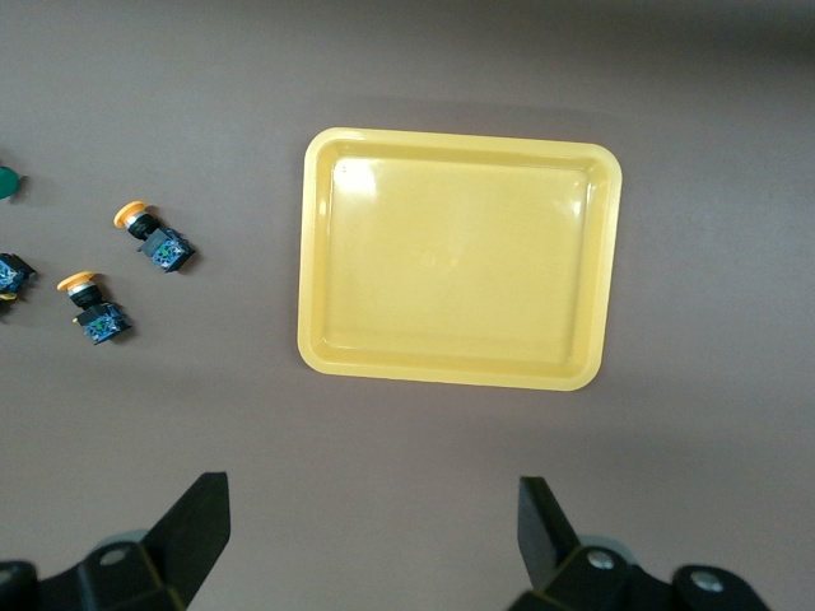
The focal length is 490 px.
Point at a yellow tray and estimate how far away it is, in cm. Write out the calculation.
Position in the image: (456, 255)
Opposite edges: (303, 248), (610, 269)
Size in the image = √((610 - 303)² + (269 - 248)²) = 308 px
Physical size ≈ 33.6 cm
Distance from the camera = focal length · physical size / size in the image = 490 · 33.6 / 308 = 53.5 cm
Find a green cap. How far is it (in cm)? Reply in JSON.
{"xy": [9, 178], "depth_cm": 54.6}
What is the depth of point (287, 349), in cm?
57.5
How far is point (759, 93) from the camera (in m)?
0.524
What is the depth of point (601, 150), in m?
0.513
